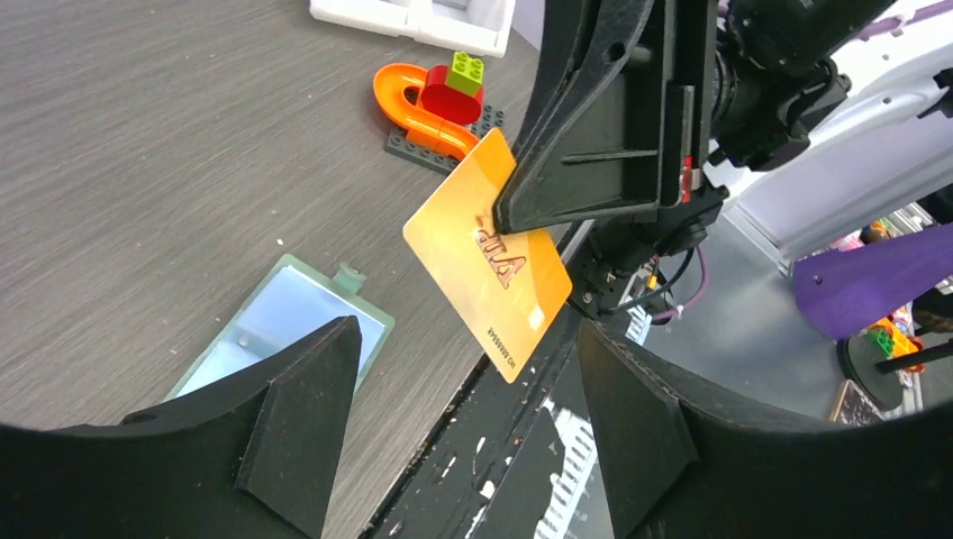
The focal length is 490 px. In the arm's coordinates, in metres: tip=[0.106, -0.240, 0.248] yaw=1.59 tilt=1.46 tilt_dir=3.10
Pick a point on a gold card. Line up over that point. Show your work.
Gold card: at (501, 277)
Where the gripper would land: (320, 467)
Offset right in the picture ≈ 0.018 m
Offset up in the picture ≈ 0.027 m
Picture right, in the arm's axes = (cos(yaw), sin(yaw)) = (cos(1.59), sin(1.59)) = (-0.019, 1.000)
Picture up, in the arm's axes = (-sin(yaw), cos(yaw)) = (-1.000, -0.019)
Move = offset right × picture right + offset up × picture up = 0.018 × (-0.019, 1.000) + 0.027 × (-1.000, -0.019) = (-0.027, 0.017) m
New position = tip + move = (0.106, -0.240) + (-0.027, 0.017) = (0.079, -0.223) m
Length of the move = √((-0.027)² + 0.017²) = 0.032 m
Already lined up (within 0.02 m)? 0.032 ≥ 0.02, so no
